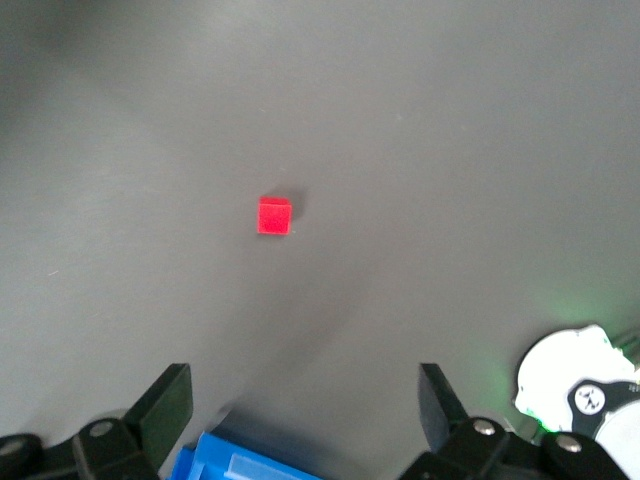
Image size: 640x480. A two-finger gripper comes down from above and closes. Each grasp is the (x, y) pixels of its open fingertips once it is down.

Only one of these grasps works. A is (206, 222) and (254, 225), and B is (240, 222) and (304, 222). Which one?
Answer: B

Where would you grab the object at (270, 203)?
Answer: [[250, 211], [296, 214]]

